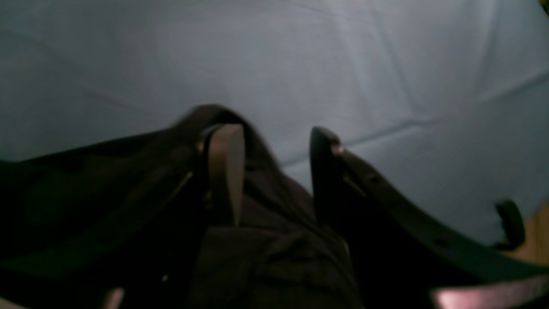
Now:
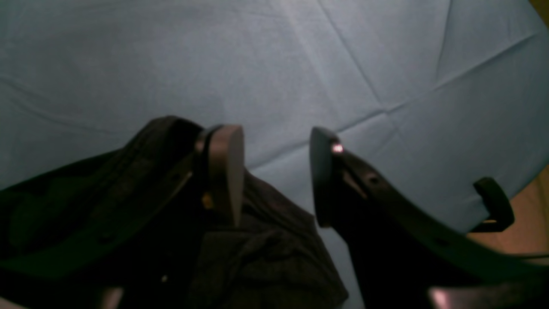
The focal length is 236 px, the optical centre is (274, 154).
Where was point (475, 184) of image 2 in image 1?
[497, 205]
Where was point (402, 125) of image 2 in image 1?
[434, 140]
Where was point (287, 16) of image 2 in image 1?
[331, 11]
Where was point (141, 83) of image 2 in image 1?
[180, 65]
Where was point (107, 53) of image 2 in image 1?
[147, 29]
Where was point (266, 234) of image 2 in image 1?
[293, 235]
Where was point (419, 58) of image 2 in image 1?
[458, 72]
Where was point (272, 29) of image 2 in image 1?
[315, 23]
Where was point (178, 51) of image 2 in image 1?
[219, 36]
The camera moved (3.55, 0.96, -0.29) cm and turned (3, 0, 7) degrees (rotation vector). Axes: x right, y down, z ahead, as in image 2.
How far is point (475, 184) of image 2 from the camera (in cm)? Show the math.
Same point in image 1: (497, 205)
Lens distortion: small
With the camera's turn undone = (497, 205) rotated by (-3, 0, -7) degrees = (505, 190)
Disparity in x = 505 - 475 = 30 px
Pixels from centre = 505 - 274 = 231 px
Depth = (focal length · move right - pixels from centre · move ahead) / disparity = (236 · 3.55 - 231 · (-0.29)) / 30 = (837.8 - (-66.99)) / 30 = 904.79 / 30 = 30.2 cm
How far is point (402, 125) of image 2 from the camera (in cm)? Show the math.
Same point in image 1: (434, 140)
Lens distortion: small
With the camera's turn undone = (434, 140) rotated by (-3, 0, -7) degrees = (431, 133)
Disparity in x = 431 - 402 = 29 px
Pixels from centre = 431 - 274 = 157 px
Depth = (focal length · move right - pixels from centre · move ahead) / disparity = (236 · 3.55 - 157 · (-0.29)) / 29 = (837.8 - (-45.53)) / 29 = 883.33 / 29 = 30.5 cm
